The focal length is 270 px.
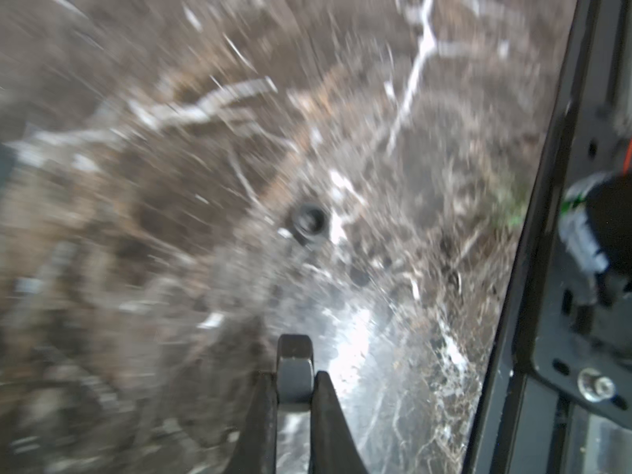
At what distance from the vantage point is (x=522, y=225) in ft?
0.622

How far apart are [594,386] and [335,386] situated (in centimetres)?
13.8

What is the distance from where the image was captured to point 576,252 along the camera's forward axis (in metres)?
0.173

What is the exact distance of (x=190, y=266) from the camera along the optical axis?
13.3 cm

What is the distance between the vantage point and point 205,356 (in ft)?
0.411

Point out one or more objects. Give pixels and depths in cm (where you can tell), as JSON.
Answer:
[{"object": "black ring-like nut", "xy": [308, 219]}, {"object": "dark hex nut", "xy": [295, 361], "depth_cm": 8.6}]

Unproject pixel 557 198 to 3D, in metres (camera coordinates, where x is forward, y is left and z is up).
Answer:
(0.191, -0.159, 0.024)

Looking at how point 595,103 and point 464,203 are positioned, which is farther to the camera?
point 595,103

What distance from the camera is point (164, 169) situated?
0.466 feet

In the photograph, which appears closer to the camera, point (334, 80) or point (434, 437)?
point (434, 437)

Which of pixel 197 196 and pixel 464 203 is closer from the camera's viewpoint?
pixel 197 196

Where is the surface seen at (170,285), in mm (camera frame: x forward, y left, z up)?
(129, 74, -23)

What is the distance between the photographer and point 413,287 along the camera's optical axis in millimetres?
160

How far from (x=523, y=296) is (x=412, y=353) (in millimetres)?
81

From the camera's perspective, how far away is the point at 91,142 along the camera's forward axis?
0.447 feet

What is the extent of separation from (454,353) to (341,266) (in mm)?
77

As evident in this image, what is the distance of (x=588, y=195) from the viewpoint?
0.179 m

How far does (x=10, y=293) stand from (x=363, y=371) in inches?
6.87
